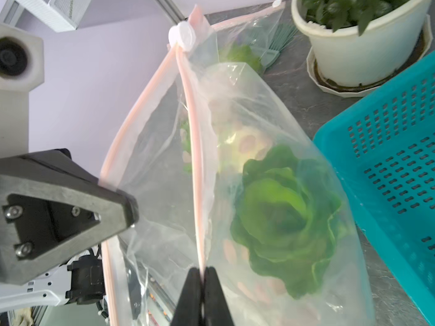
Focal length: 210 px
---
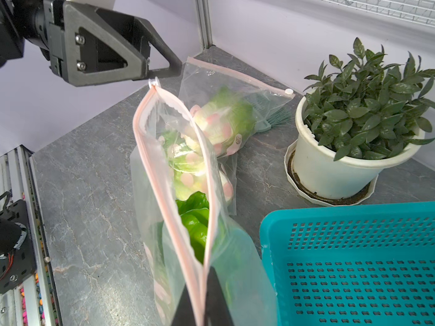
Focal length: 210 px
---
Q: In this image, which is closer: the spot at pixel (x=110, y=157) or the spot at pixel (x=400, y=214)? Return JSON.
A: {"answer": "spot at pixel (x=400, y=214)"}
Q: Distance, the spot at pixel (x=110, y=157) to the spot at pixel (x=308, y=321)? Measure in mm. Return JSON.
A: {"answer_mm": 532}
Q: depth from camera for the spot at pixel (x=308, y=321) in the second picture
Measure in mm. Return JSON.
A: {"answer_mm": 322}
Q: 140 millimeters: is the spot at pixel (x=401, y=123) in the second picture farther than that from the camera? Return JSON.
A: {"answer": true}
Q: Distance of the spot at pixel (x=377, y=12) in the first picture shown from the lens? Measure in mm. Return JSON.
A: {"answer_mm": 257}
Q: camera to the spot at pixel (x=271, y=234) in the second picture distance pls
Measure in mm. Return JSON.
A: {"answer_mm": 303}
